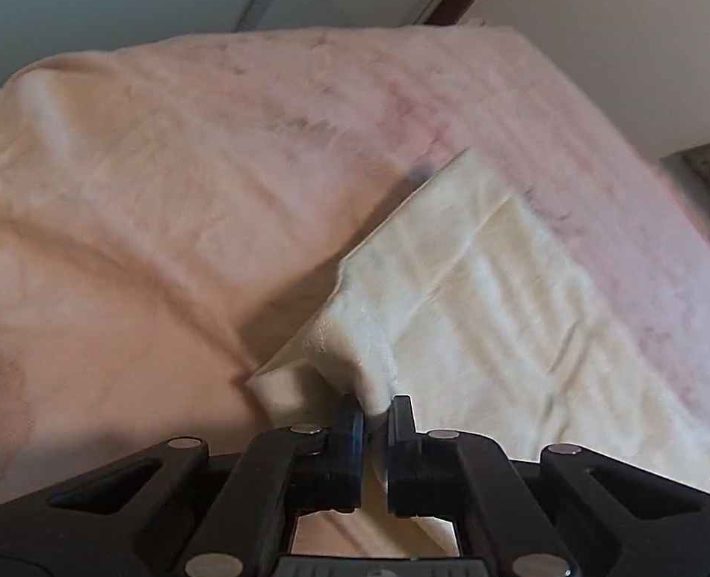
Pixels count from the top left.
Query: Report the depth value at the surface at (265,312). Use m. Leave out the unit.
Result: 0.188
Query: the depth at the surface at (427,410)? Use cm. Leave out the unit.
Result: 17.9
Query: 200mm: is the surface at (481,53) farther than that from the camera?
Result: Yes.
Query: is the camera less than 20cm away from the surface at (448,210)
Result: No.
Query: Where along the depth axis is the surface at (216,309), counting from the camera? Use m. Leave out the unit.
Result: 0.174
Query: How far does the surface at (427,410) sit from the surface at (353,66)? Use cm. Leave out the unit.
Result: 23.2
